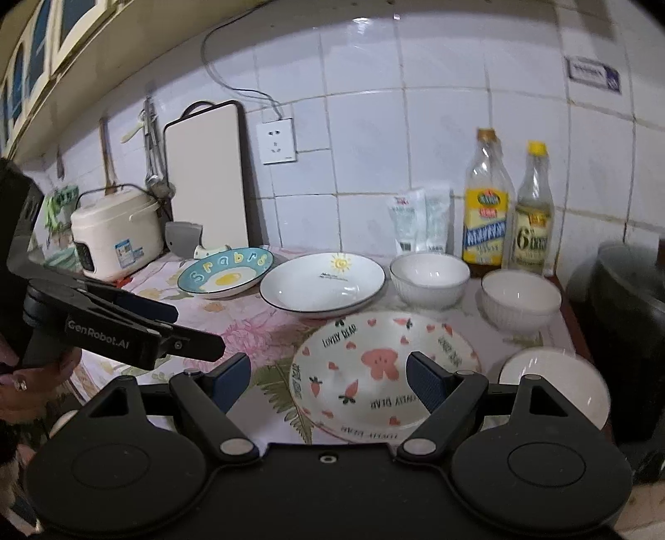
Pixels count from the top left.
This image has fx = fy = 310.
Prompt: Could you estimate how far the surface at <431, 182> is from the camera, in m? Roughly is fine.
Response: About 0.52 m from the camera.

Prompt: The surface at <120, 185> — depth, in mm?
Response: Depth: 862 mm.

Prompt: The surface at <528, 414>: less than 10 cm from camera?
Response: Yes

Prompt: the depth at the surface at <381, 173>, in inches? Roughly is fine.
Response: The camera is 22 in from the surface at <381, 173>.

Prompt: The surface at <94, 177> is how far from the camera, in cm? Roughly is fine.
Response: About 92 cm.

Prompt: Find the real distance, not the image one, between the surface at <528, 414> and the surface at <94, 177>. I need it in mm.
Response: approx 1398 mm

